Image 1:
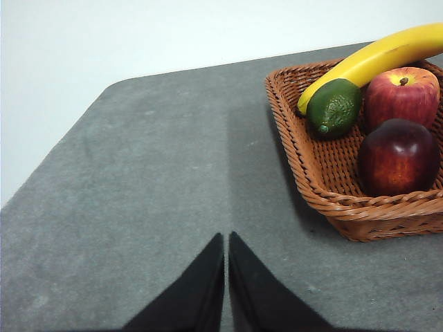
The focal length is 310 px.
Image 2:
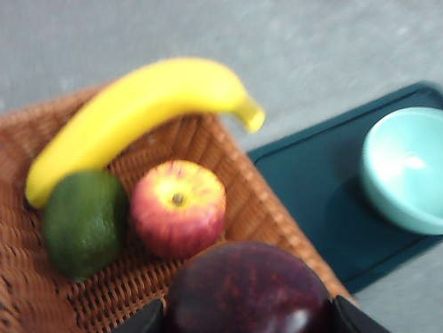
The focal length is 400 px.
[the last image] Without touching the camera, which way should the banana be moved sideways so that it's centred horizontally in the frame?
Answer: Right
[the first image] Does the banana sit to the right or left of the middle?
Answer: Right
